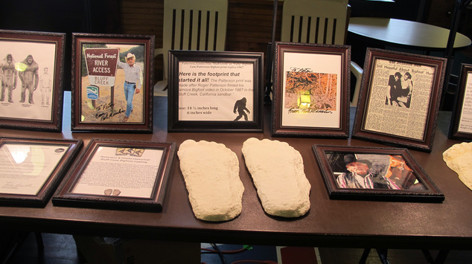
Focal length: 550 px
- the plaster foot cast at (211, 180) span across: 0.16 meters
